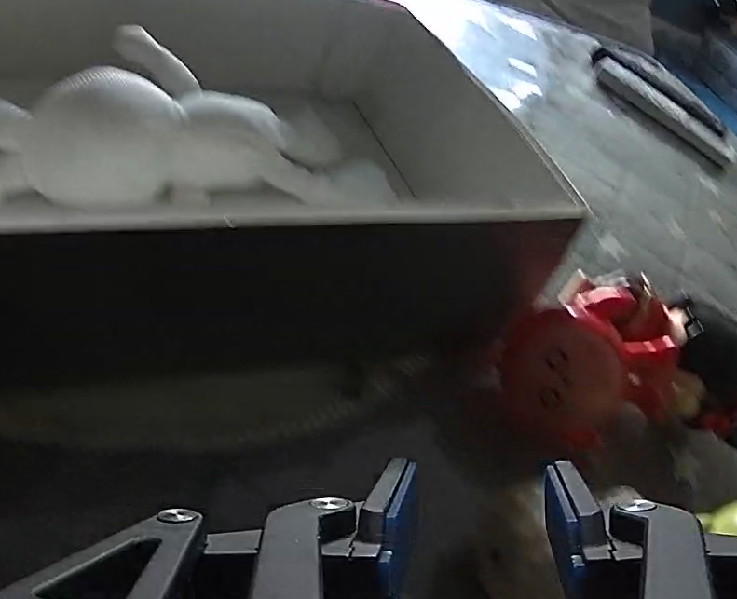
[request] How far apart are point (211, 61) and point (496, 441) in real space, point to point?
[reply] 9.2 inches
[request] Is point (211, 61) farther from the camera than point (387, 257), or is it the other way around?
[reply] point (211, 61)
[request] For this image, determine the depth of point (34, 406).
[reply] 7.6 inches
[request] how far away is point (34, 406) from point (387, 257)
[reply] 4.7 inches
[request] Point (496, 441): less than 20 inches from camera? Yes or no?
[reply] yes
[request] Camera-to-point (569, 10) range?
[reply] 73.3 inches
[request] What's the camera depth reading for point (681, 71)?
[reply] 81.0 inches
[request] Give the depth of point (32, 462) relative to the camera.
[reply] 7.1 inches
